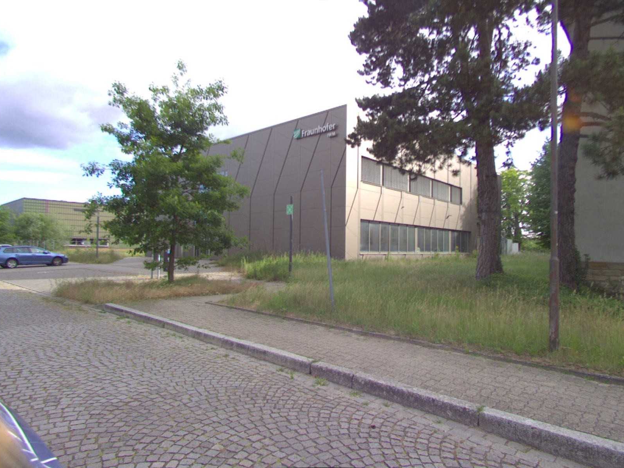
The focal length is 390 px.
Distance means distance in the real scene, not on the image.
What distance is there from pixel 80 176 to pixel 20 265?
809 inches

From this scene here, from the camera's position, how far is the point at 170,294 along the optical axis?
10.9 m

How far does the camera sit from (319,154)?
25361 mm

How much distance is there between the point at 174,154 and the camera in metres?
13.1

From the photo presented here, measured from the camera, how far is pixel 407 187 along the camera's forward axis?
29730 millimetres

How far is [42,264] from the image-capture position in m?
28.1

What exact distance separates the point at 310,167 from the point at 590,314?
20.5 m

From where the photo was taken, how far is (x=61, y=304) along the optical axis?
10803 millimetres

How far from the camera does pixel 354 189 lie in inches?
960

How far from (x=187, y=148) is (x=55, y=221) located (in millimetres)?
71021

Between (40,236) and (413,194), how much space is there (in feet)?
217

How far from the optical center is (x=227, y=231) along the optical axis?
13.5 m

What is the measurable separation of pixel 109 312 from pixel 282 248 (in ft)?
59.2

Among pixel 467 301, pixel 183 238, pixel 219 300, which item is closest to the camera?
pixel 467 301

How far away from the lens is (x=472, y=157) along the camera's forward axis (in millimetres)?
9245

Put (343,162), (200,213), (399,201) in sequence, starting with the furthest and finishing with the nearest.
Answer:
(399,201) > (343,162) > (200,213)

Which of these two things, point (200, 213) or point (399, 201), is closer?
point (200, 213)

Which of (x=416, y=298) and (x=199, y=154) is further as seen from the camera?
(x=199, y=154)

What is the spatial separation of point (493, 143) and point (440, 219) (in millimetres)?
26088

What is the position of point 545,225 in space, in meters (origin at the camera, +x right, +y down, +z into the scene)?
(27.45, -0.95, 44.74)

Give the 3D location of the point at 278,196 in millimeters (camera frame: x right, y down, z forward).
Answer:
(-2371, -2626, 27930)

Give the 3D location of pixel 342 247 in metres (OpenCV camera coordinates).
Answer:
(1.90, 0.80, 23.74)
